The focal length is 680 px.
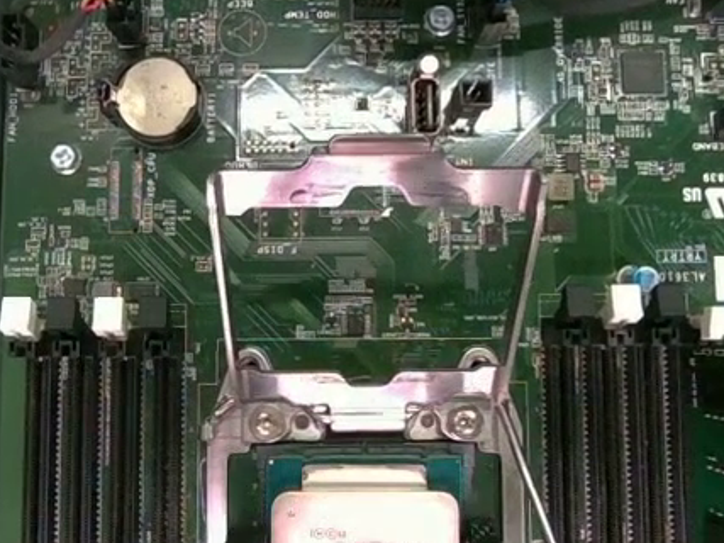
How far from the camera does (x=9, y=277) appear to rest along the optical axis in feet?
0.530

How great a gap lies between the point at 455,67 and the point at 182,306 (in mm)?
91

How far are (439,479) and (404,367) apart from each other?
0.027m

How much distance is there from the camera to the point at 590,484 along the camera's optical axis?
16.2cm

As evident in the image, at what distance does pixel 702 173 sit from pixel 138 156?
0.142 metres

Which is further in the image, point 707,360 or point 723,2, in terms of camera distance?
point 723,2

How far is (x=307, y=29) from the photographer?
0.564 feet

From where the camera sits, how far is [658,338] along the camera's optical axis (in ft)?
0.519

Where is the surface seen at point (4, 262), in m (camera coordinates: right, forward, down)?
(-0.089, 0.162, -0.002)

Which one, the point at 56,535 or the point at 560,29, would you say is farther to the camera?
the point at 560,29

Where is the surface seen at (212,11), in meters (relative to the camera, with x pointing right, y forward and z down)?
(-0.038, 0.171, -0.067)

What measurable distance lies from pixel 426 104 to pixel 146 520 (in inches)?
4.65

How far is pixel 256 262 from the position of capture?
0.165m

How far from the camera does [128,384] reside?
0.158 m

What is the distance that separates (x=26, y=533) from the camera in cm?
15.4

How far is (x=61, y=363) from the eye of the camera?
15.6 cm

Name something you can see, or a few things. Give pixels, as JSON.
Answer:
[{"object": "cpu cover", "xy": [297, 184]}]
